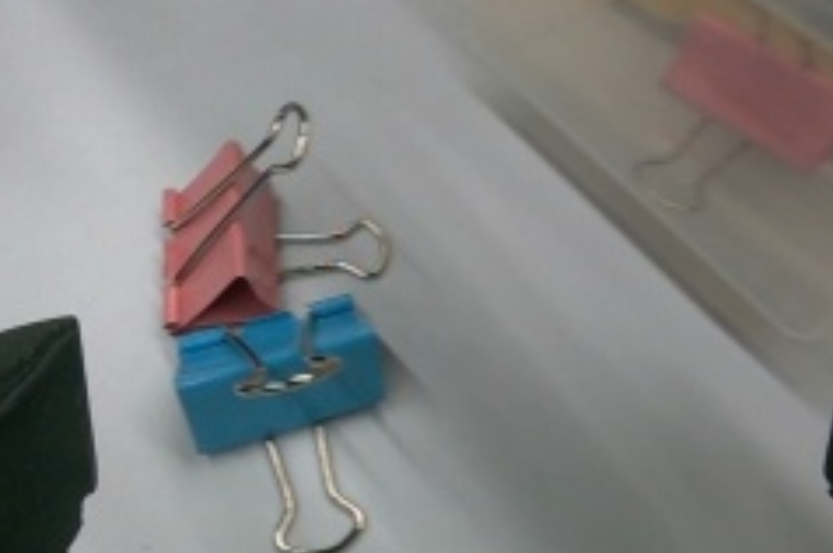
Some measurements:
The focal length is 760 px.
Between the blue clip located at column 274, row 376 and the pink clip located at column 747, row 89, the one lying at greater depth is the blue clip.
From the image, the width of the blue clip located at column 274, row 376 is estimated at 2.5 centimeters.
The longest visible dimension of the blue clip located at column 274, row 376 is 4.0 centimeters.
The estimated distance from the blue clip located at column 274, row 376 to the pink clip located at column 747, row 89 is 10.3 centimeters.
